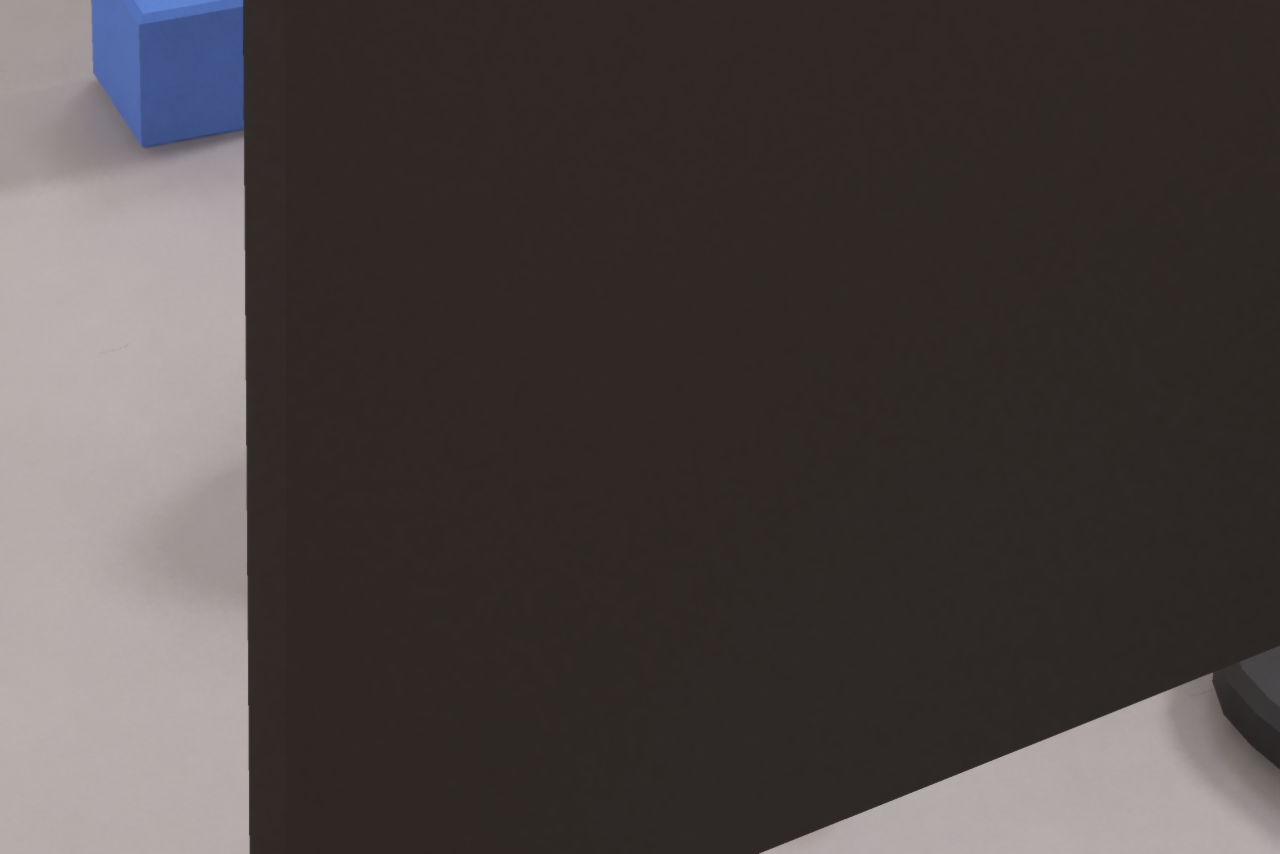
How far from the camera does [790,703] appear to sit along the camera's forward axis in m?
0.587

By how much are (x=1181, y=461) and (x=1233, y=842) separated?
0.466ft

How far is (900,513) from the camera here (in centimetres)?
58.1

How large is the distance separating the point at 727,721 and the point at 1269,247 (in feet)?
0.272

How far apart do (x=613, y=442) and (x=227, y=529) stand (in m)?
0.247

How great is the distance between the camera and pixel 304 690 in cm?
54.1

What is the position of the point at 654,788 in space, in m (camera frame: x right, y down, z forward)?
(0.002, 0.040, 0.581)

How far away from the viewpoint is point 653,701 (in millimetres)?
573

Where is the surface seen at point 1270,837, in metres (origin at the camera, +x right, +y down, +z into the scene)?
(0.089, 0.058, 0.736)

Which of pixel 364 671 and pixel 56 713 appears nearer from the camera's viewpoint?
pixel 364 671

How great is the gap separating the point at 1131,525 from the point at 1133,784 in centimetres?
14.5

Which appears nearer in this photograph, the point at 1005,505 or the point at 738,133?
the point at 738,133

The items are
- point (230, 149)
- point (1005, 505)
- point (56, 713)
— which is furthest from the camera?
point (230, 149)

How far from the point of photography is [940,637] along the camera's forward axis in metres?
0.596

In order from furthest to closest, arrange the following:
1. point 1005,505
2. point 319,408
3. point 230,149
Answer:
point 230,149, point 1005,505, point 319,408

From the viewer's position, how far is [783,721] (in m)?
0.587

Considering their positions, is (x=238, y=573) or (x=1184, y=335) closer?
(x=1184, y=335)

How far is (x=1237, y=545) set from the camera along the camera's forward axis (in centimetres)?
61.9

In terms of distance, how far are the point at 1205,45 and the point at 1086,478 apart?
55 mm

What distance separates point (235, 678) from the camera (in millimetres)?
758

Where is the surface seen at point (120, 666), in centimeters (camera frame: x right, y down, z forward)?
(-7.6, 3.5, 75.9)

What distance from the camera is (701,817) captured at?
23.14 inches

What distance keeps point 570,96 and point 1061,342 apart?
0.280 feet
